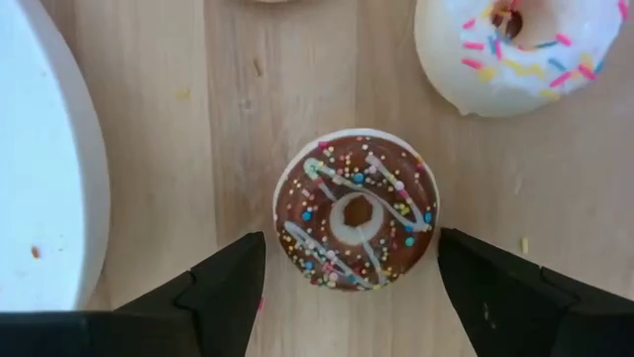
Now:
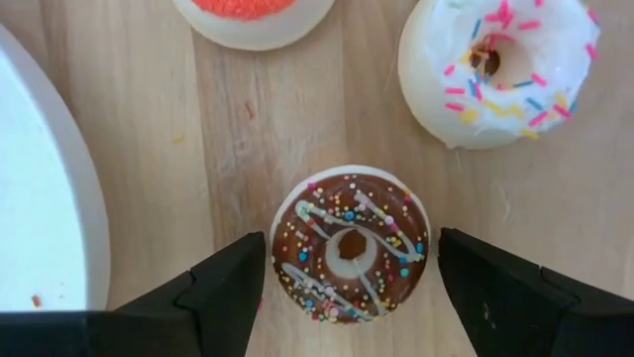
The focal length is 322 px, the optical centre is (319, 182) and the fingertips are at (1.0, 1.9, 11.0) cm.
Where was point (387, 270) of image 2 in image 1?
[392, 238]
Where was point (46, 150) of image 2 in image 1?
[50, 97]
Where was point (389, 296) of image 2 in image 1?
[392, 265]
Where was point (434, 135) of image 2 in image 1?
[447, 100]
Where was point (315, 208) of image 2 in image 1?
[324, 166]
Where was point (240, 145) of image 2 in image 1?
[246, 103]
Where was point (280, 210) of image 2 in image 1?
[288, 168]
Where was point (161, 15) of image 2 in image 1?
out of view
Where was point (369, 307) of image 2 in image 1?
[369, 275]
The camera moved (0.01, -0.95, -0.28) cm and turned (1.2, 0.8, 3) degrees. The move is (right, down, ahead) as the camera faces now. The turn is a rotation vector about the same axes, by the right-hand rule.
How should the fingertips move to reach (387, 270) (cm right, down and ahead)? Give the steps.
In image 1: (392, 238)
Lens distortion: small
With the camera's turn undone = (392, 238) rotated by (-1.2, -0.8, -3) degrees = (391, 241)
Shift in y = 241 − 270 = -29 px
Pixels from centre = 241 − 182 = 59 px
Depth = (focal length × move down − pixels from centre × move ahead) ÷ shift = (322 × (-0.95) − 59 × (-0.28)) ÷ (-29) = (-305.9 − (-16.52)) ÷ (-29) = -289.38 ÷ (-29) = 10.0 cm
Right of the camera = (x − centre x) × depth ÷ focal length = (387 − 319) × 10.0 ÷ 322 = 2.1 cm
Down from the camera = (y − centre y) × depth ÷ focal length = (270 − 182) × 10.0 ÷ 322 = 2.7 cm
Offset = (right, down, depth) − fingertips = (2.1, 2.7, 10.0) − (1.0, 1.9, 11.0) = (1.1, 0.8, -1.0) cm
If I closed now, would that point be between the fingertips? yes
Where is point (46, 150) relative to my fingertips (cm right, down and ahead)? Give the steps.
In image 1: (50, 97)
Lens distortion: small
With the camera's turn undone = (50, 97) rotated by (-1.2, -0.8, -3) degrees = (40, 118)
Shift in y = 118 − 150 = -32 px
Pixels from centre = 118 − 182 = -64 px
Depth = (focal length × move down − pixels from centre × move ahead) ÷ shift = (322 × (-0.95) − (-64) × (-0.28)) ÷ (-32) = (-305.9 − 17.92) ÷ (-32) = -323.82 ÷ (-32) = 10.1 cm
Right of the camera = (x − centre x) × depth ÷ focal length = (46 − 319) × 10.1 ÷ 322 = -8.6 cm
Down from the camera = (y − centre y) × depth ÷ focal length = (150 − 182) × 10.1 ÷ 322 = -1.0 cm
Offset = (right, down, depth) − fingertips = (-8.6, -1.0, 10.1) − (1.0, 1.9, 11.0) = (-9.6, -2.9, -0.9) cm
If I closed now, would that point be between the fingertips? no
